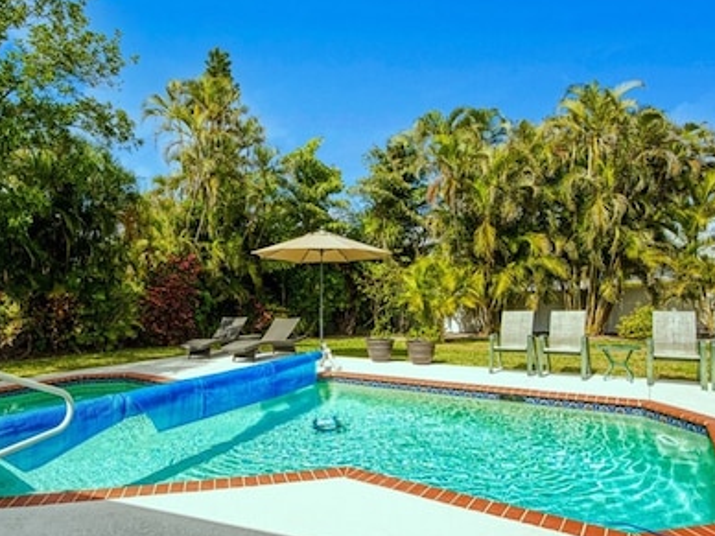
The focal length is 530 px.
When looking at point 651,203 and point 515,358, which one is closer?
point 515,358

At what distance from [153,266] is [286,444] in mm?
10356

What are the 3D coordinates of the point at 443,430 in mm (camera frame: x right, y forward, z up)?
(1085, 7005, -2124)

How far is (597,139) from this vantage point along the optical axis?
17.3m

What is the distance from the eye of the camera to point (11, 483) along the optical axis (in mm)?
4780

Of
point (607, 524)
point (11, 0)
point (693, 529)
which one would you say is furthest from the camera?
point (11, 0)

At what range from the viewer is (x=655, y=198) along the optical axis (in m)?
18.1

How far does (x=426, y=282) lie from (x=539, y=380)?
4.78 m

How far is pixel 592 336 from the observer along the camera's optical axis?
57.5ft

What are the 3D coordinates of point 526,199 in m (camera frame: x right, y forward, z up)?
(5.31, 17.83, 2.15)

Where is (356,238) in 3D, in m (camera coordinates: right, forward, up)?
(-0.13, 21.58, 1.16)

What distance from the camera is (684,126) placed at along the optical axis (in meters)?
18.6

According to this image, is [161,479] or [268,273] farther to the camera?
[268,273]

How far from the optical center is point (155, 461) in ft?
18.6

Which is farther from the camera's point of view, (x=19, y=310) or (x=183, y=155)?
(x=183, y=155)

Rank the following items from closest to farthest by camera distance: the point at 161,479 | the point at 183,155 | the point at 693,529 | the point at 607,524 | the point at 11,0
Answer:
the point at 693,529 → the point at 607,524 → the point at 161,479 → the point at 11,0 → the point at 183,155

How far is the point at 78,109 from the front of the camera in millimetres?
12248

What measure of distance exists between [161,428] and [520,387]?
5.38m

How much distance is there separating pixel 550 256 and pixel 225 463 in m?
13.6

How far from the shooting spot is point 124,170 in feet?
43.1

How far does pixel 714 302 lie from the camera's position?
16509 millimetres

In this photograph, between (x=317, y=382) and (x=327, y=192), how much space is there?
11.9 m

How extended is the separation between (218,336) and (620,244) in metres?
12.3
